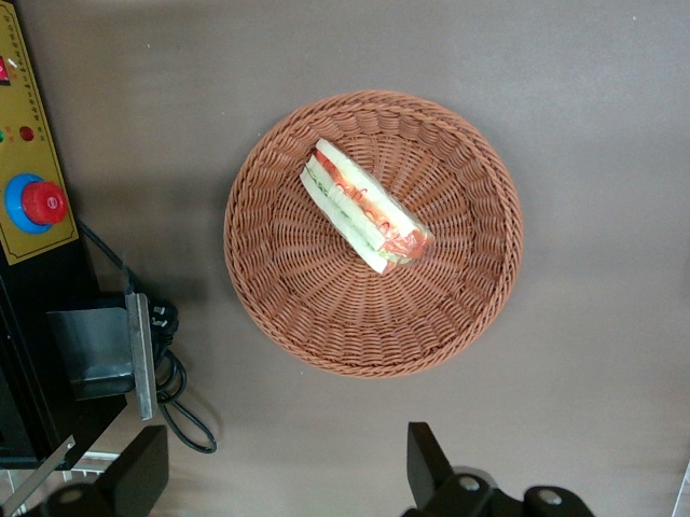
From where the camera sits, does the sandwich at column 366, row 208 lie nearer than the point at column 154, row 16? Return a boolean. true
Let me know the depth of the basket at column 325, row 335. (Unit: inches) Around 18.9 inches.
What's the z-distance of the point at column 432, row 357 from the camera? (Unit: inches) Close to 17.6 inches.
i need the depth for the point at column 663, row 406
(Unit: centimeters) I'd estimate 51.2 centimeters.
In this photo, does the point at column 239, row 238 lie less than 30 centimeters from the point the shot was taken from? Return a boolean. false
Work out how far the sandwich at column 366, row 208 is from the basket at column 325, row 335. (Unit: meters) They're about 0.187 meters apart.
